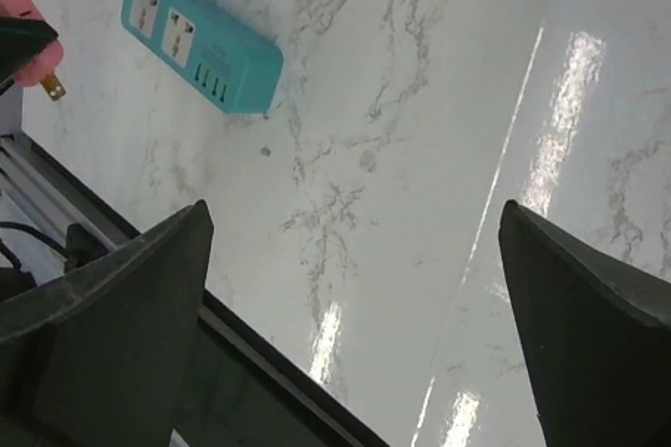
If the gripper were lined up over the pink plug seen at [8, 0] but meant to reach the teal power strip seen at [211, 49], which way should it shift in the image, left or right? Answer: right
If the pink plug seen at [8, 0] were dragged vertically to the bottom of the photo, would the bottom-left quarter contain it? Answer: yes
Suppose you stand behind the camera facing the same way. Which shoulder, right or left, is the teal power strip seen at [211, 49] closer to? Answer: left
